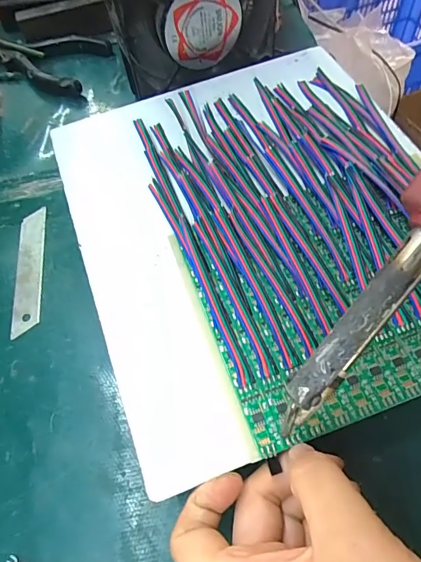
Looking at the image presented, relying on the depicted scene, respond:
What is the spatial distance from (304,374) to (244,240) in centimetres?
9.4

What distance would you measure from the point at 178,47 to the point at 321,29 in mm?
463

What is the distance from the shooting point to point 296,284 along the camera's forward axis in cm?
21.7

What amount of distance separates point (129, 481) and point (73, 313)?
0.108 m

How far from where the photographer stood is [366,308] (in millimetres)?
151

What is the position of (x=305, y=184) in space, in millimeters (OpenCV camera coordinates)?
(58, -59, 247)

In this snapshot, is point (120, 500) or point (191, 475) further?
point (120, 500)

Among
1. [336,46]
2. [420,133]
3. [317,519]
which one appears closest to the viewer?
[317,519]

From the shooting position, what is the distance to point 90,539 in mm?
196

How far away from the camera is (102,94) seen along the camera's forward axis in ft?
1.192

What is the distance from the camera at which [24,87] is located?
14.76 inches

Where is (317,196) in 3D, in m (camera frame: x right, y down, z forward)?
(0.064, -0.051, 0.241)

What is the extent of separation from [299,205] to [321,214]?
0.014 m

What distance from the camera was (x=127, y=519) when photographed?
19.9 centimetres

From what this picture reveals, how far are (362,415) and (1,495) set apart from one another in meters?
0.187

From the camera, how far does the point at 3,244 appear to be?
11.31 inches

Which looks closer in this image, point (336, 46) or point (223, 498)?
point (223, 498)

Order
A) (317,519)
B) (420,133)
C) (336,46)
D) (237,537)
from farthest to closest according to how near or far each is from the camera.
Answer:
(420,133) → (336,46) → (237,537) → (317,519)

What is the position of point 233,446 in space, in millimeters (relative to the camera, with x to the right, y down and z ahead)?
(10, 75, 183)

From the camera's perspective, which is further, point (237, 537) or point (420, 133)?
point (420, 133)

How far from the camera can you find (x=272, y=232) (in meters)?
0.230

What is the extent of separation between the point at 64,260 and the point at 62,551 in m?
0.171

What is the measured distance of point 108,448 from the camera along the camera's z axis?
0.217m
